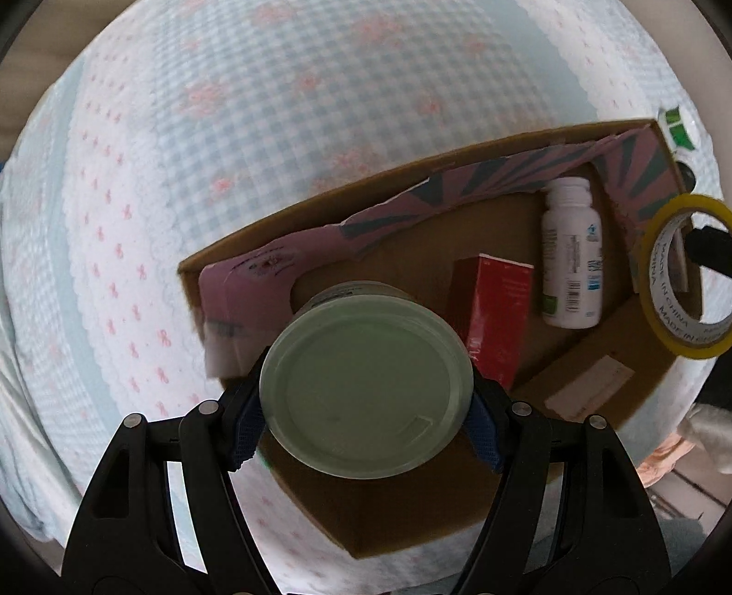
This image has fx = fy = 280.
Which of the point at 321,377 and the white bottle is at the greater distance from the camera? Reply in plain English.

Looks like the white bottle.

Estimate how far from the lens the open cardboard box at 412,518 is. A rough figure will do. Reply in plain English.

Somewhere near 131 mm.

